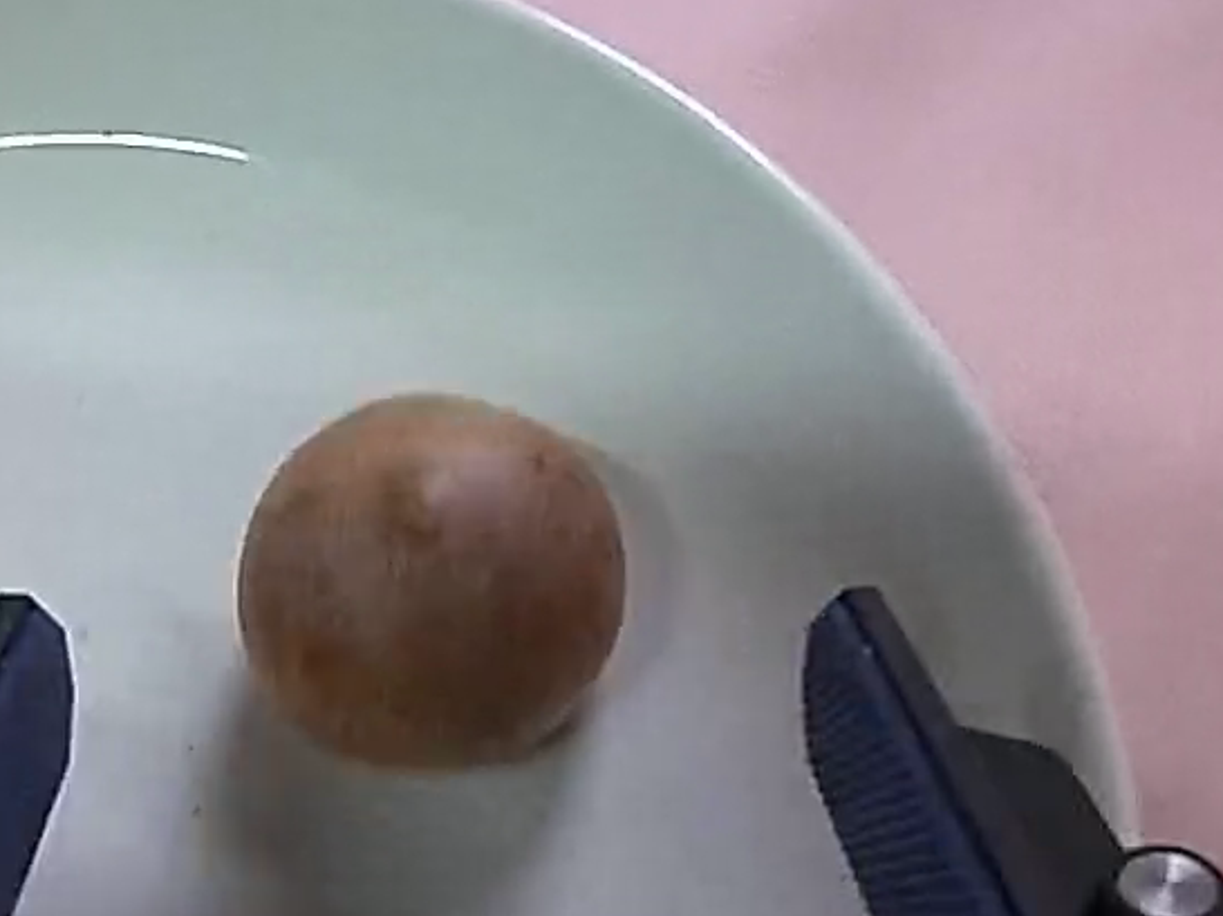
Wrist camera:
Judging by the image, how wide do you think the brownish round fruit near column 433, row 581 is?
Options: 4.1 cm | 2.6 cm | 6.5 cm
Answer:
4.1 cm
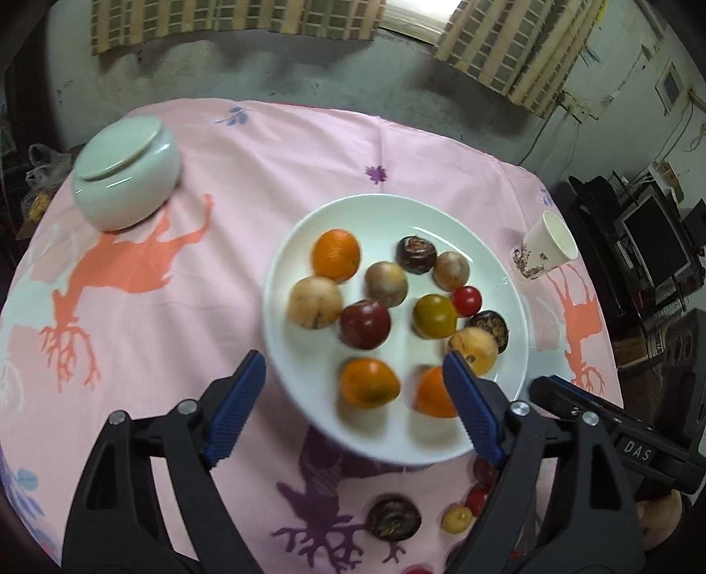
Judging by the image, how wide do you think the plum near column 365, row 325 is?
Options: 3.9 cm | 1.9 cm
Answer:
3.9 cm
